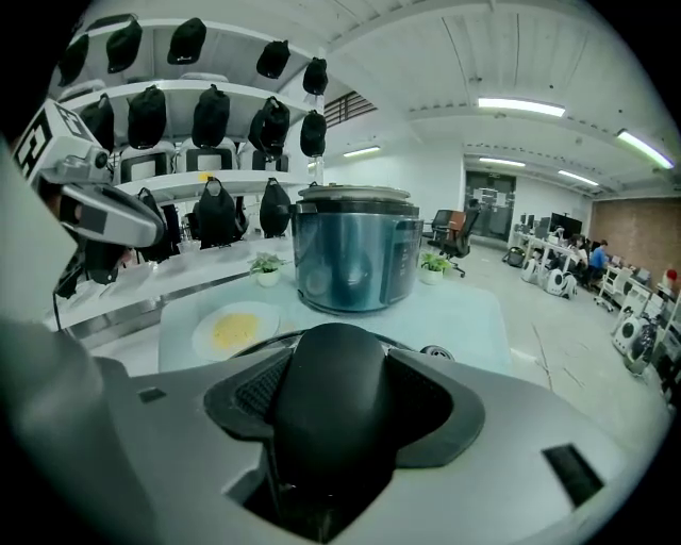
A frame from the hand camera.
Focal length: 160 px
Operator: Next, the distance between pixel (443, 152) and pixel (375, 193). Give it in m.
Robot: 4.66
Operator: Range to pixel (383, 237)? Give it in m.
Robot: 0.22
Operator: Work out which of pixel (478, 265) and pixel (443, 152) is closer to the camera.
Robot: pixel (478, 265)
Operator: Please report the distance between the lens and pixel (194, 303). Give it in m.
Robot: 0.30
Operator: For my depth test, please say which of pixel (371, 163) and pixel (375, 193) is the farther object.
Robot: pixel (371, 163)
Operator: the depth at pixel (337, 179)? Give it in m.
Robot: 4.89
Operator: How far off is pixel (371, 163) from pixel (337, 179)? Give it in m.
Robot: 1.25
